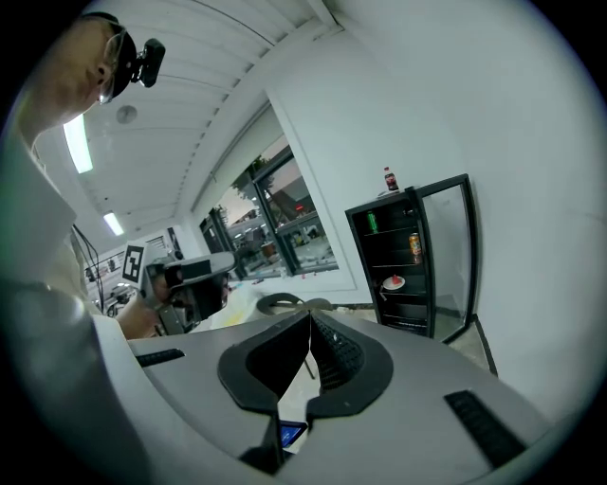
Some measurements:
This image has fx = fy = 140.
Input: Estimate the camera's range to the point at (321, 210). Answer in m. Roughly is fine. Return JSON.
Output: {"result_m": 1.2}
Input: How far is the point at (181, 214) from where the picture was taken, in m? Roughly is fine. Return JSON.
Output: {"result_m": 3.4}
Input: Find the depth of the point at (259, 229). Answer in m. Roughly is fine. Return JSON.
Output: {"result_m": 2.3}
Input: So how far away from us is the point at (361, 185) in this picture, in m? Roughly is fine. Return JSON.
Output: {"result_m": 1.0}
